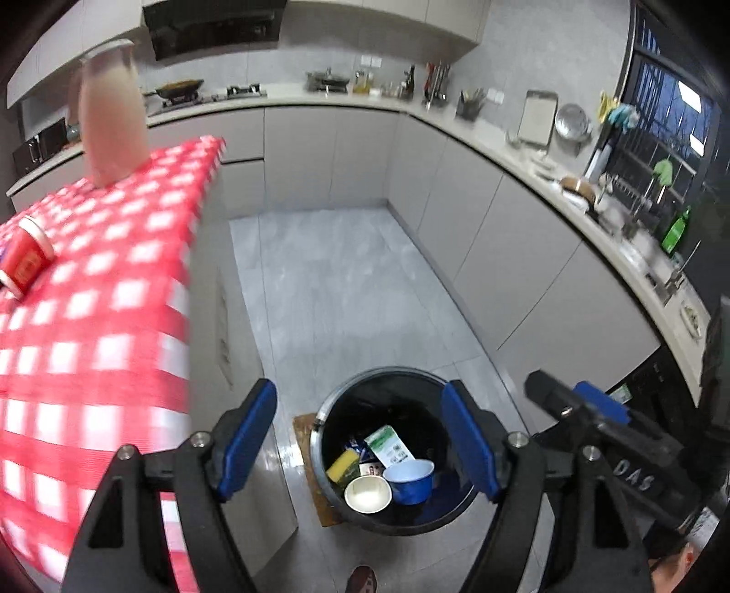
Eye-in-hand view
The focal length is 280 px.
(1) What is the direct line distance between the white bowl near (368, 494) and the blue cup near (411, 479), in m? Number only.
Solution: 0.077
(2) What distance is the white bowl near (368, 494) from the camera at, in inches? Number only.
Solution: 15.7
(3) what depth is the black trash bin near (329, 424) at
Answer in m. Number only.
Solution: 0.367
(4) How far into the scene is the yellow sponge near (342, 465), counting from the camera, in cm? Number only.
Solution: 40.9
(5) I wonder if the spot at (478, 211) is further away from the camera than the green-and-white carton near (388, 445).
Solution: yep
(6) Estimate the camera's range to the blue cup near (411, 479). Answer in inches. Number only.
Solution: 15.9
